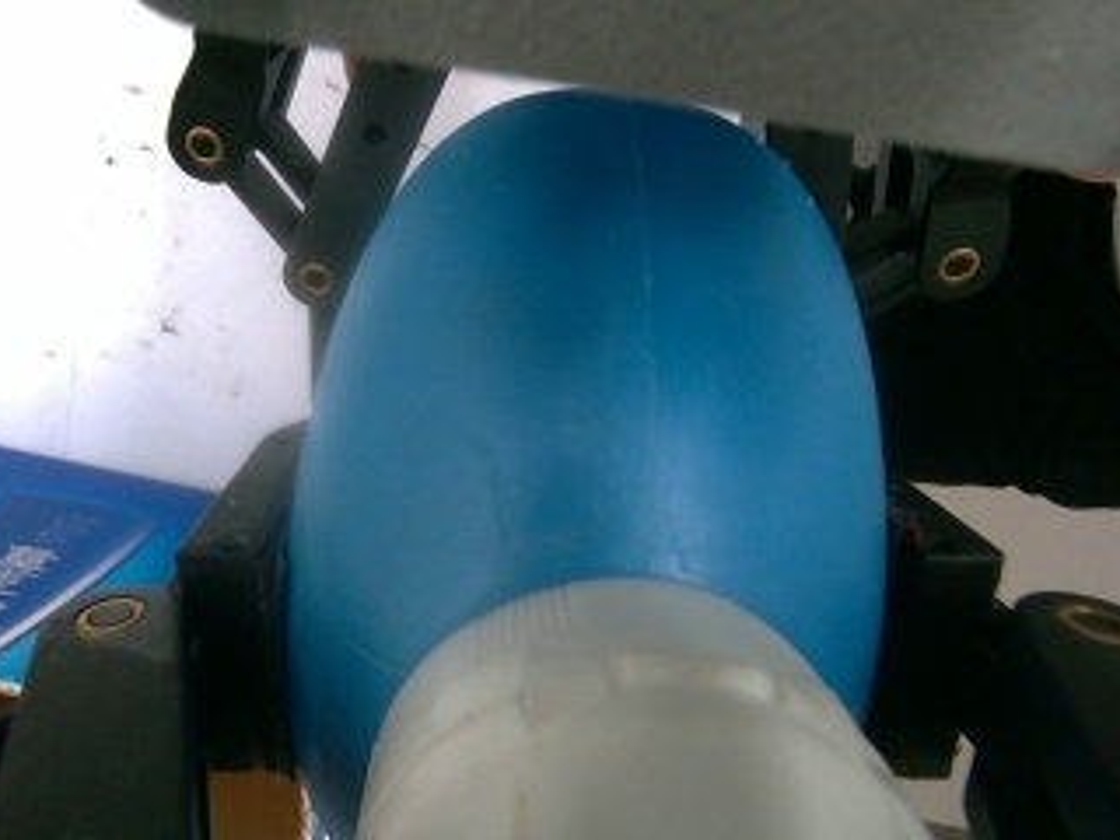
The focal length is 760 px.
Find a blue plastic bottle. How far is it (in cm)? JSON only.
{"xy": [593, 421], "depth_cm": 6.5}
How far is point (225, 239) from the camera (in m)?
0.344
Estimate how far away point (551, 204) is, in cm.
7.2
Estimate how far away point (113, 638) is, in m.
0.066
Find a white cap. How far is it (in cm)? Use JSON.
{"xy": [614, 712], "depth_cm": 4.8}
